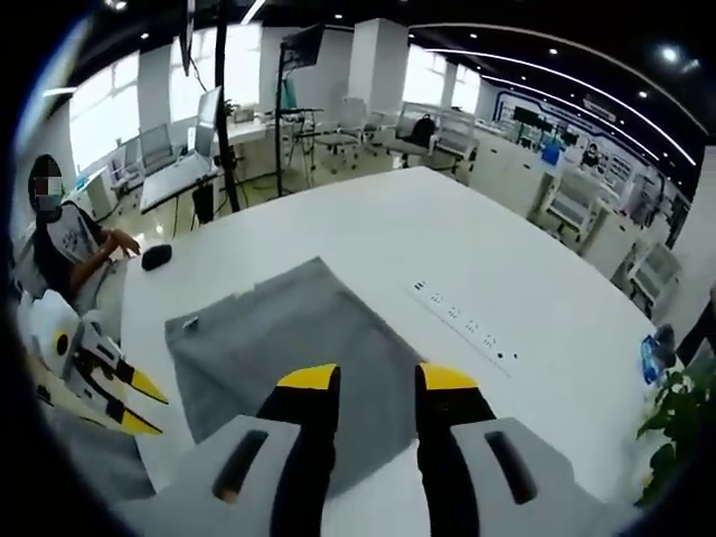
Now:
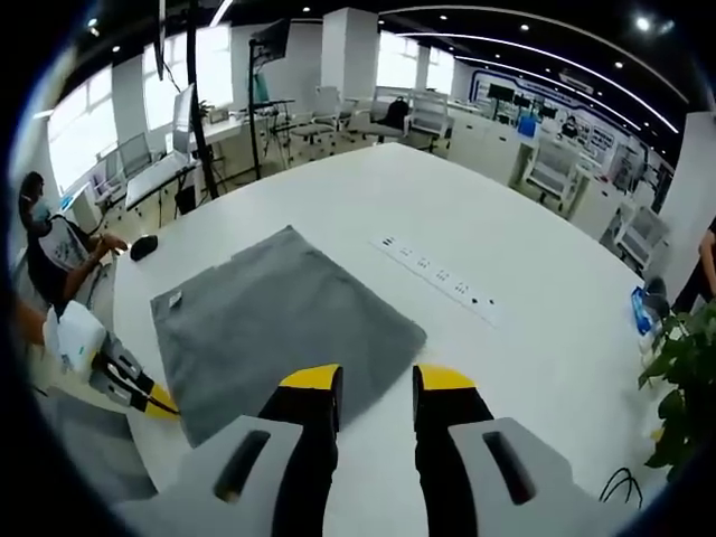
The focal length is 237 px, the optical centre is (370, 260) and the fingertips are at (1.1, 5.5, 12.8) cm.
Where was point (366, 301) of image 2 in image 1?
[398, 351]
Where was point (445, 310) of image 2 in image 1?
[473, 364]
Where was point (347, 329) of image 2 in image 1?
[378, 381]
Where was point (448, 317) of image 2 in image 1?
[475, 371]
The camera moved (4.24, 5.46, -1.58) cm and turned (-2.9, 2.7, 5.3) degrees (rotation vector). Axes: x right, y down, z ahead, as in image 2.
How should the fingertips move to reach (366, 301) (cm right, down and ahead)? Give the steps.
In image 1: (398, 351)
Lens distortion: too large to triangulate
Depth by eye ≈ 36.6 cm
Right of the camera = (x − centre x) × depth ÷ focal length = (366 − 370) × 36.6 ÷ 237 = -0.6 cm
Down from the camera = (y − centre y) × depth ÷ focal length = (301 − 260) × 36.6 ÷ 237 = 6.3 cm
Offset = (right, down, depth) − fingertips = (-0.6, 6.3, 36.6) − (1.1, 5.5, 12.8) = (-1.7, 0.8, 23.8) cm
Between the fingers? no
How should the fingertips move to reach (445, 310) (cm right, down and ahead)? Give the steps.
In image 1: (473, 364)
Lens distortion: too large to triangulate
Depth by eye ≈ 35.8 cm
Right of the camera ≈ 11.9 cm
Down from the camera ≈ 7.9 cm
Offset = (right, down, depth) − fingertips = (11.9, 7.9, 35.8) − (1.1, 5.5, 12.8) = (10.8, 2.4, 23.0) cm
Between the fingers? no
